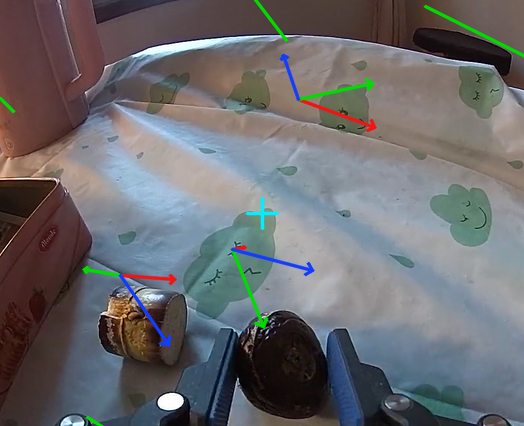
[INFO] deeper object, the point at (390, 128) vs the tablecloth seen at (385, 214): the point at (390, 128)
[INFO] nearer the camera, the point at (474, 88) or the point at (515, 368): the point at (515, 368)
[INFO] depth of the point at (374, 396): 7.4 cm
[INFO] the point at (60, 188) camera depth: 17.0 cm
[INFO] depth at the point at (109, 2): 90.9 cm
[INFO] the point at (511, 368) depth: 10.7 cm
